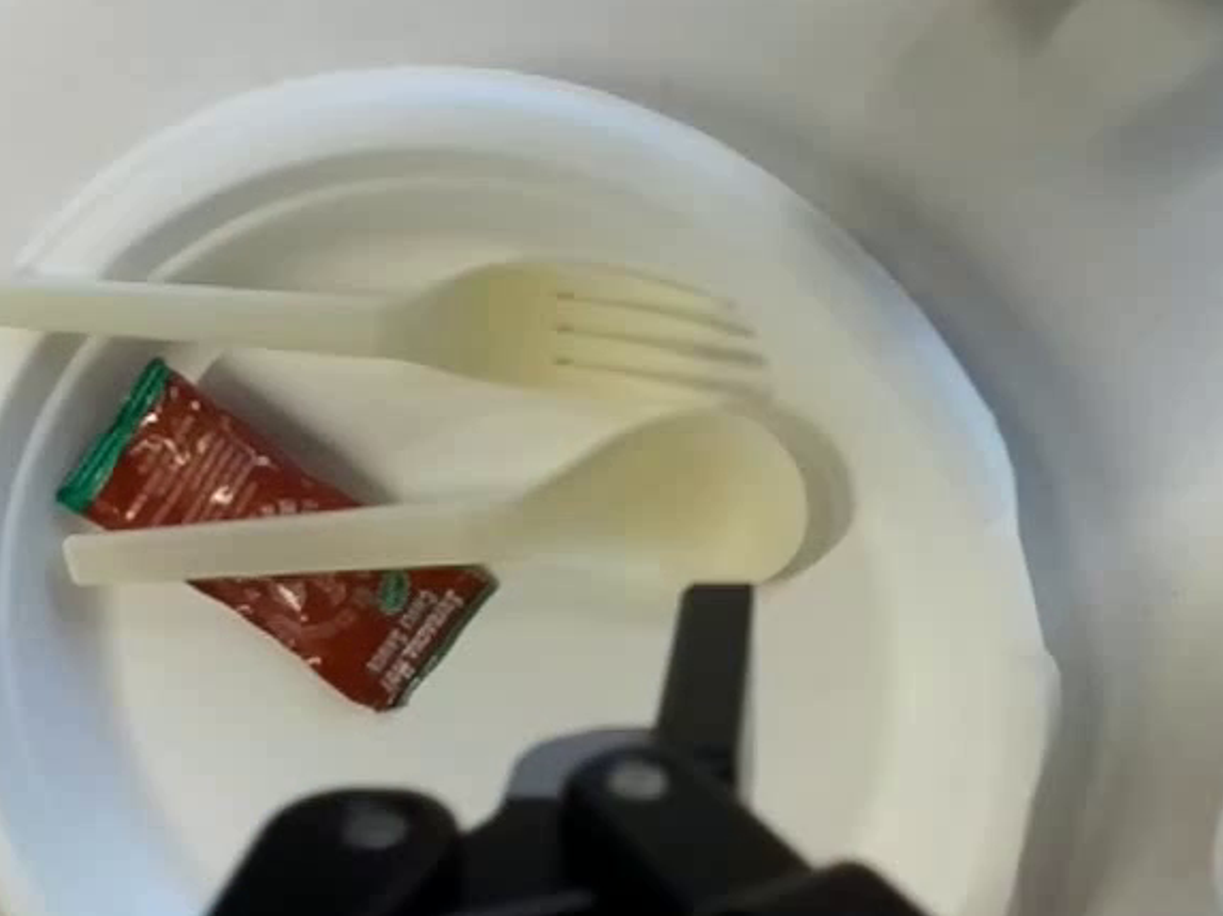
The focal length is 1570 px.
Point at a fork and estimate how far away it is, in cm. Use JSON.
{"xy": [583, 327], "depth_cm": 28.8}
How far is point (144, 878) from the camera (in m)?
0.32
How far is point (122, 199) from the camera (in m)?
0.28
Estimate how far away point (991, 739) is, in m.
0.28
